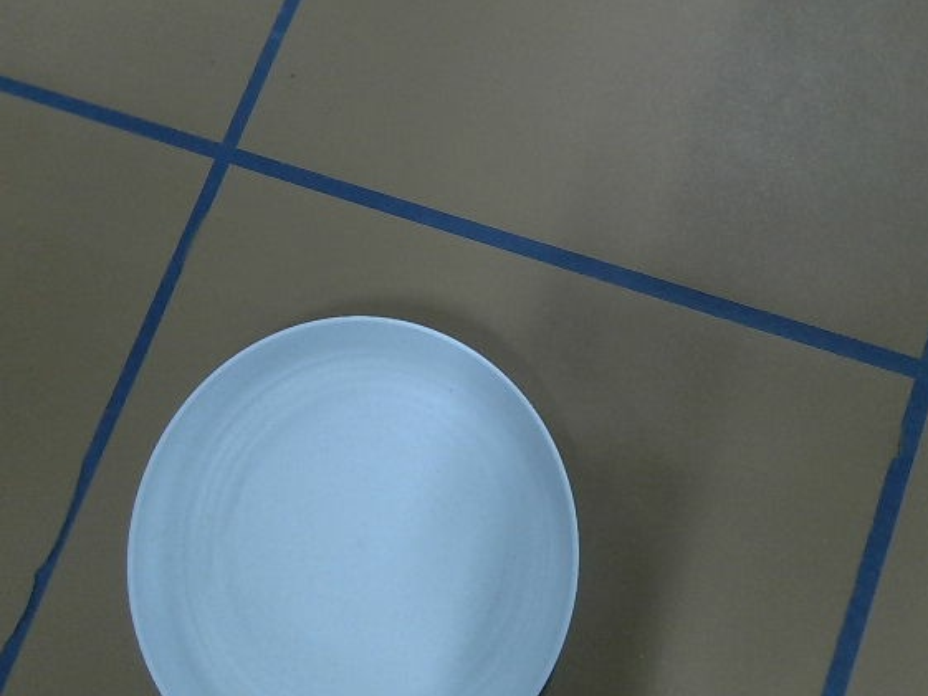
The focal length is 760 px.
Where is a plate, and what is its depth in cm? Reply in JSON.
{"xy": [354, 526], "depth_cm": 39.5}
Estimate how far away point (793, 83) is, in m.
0.410
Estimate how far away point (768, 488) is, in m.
0.376
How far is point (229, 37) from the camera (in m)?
0.465
